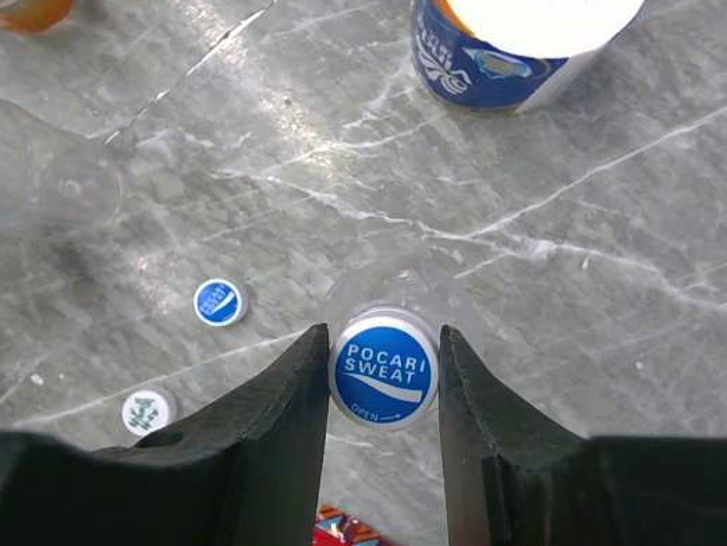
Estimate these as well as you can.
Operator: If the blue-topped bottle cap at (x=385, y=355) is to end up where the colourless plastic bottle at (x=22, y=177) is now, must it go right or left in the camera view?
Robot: left
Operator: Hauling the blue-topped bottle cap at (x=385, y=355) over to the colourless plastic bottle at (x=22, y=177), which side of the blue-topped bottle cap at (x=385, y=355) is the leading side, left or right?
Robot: left
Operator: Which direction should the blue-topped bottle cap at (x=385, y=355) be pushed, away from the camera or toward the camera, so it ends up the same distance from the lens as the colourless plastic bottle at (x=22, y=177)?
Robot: away from the camera
